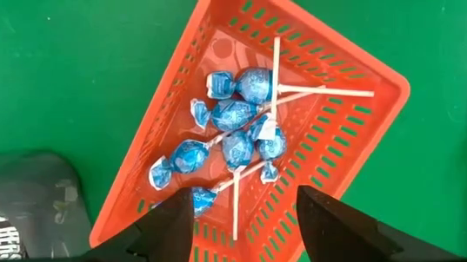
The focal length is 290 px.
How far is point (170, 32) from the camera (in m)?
0.173
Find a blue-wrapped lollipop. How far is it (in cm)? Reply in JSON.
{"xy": [253, 85], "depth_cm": 16.9}
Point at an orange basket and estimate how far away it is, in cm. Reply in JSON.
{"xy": [334, 127], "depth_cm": 17.4}
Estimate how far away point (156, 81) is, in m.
0.181
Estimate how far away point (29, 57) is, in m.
0.168
